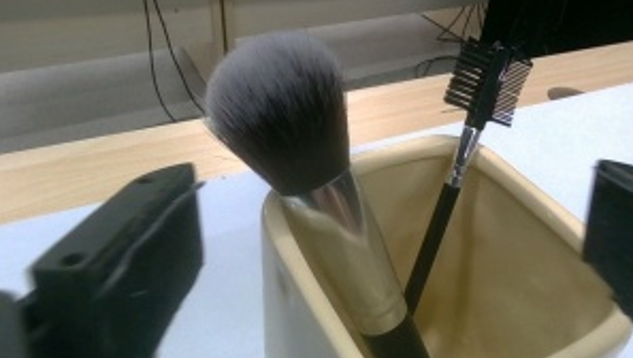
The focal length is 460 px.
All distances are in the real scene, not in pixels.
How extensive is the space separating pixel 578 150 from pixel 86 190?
0.355 metres

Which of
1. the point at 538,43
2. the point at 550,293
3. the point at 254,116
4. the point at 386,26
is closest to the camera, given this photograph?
the point at 254,116

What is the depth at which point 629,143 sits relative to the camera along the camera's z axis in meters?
0.350

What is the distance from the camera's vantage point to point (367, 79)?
5.824ft

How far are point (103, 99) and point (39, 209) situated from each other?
123.2cm

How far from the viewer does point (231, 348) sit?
215 mm

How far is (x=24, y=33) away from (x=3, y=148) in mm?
380

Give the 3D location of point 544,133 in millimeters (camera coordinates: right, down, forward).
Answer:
(182, -36, 354)

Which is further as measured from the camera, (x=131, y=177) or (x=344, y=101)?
(x=131, y=177)

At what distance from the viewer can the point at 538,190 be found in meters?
0.139

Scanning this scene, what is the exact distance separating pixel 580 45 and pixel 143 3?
124.4 centimetres

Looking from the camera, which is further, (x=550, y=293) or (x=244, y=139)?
(x=550, y=293)

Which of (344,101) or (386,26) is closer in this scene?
(344,101)

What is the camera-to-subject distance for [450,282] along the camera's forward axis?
187mm

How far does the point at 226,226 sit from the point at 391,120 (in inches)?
7.44

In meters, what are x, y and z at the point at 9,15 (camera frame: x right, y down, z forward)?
(-0.725, -0.388, 1.122)

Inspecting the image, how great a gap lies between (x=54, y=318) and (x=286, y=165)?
2.37 inches

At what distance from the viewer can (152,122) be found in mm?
1418

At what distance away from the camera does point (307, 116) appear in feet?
0.350

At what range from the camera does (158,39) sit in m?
1.305

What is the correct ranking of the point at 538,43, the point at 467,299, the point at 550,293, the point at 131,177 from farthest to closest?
the point at 538,43
the point at 131,177
the point at 467,299
the point at 550,293

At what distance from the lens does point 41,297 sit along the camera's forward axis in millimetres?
62

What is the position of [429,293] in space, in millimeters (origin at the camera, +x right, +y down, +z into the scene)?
(49, 49, 199)
